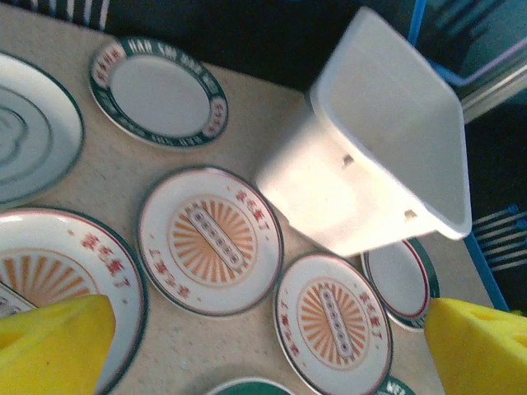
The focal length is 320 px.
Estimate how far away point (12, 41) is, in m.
0.35
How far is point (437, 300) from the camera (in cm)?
8.9
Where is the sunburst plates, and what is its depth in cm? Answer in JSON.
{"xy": [210, 239], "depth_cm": 36.8}
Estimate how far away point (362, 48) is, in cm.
51.0
